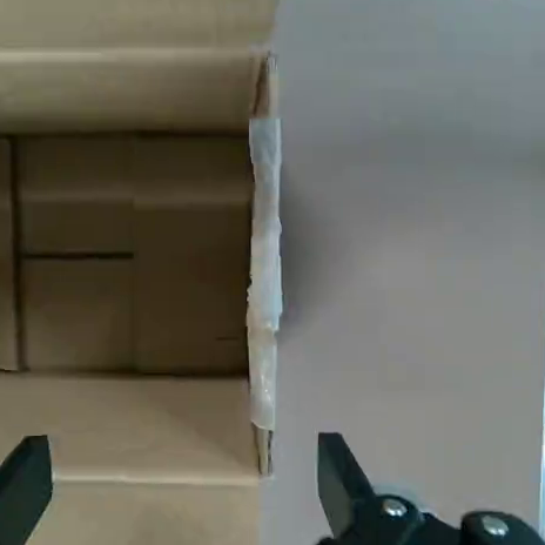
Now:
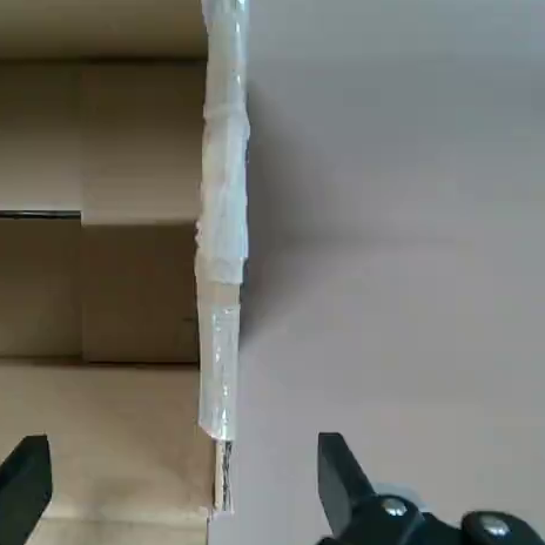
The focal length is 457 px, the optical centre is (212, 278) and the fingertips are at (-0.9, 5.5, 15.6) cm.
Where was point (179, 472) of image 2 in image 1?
[227, 450]
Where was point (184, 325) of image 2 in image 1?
[218, 343]
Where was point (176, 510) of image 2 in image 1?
[228, 476]
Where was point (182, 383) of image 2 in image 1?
[222, 390]
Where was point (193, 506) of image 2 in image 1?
[242, 473]
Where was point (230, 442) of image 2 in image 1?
[272, 431]
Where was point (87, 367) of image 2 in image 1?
[143, 377]
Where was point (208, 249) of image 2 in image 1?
[256, 307]
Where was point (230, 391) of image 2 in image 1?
[272, 397]
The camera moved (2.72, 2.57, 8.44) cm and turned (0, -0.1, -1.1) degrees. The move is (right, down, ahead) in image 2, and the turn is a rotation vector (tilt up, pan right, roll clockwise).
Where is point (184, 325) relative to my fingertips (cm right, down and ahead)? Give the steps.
Same point in image 1: (218, 343)
Lens distortion: small
Without the rotation = (218, 343) rotated by (0, 0.1, 1.1) degrees = (218, 343)
Disparity in x = 218 - 184 = 34 px
Pixels from centre = 218 - 212 = 6 px
Depth = (focal length × move right - pixels from centre × move ahead) / disparity = (457 × 2.72 - 6 × 8.44) / 34 = (1243.04 - 50.64) / 34 = 1192.4 / 34 = 35.1 cm
Right of the camera = (x - centre x) × depth / focal length = (184 - 212) × 35.1 / 457 = -2.2 cm
Down from the camera = (y - centre y) × depth / focal length = (325 - 278) × 35.1 / 457 = 3.6 cm
From the fingertips = (right, down, depth) - fingertips = (-2.2, 3.6, 35.1) - (-0.9, 5.5, 15.6) = (-1.3, -1.9, 19.5) cm
Between the fingers? no
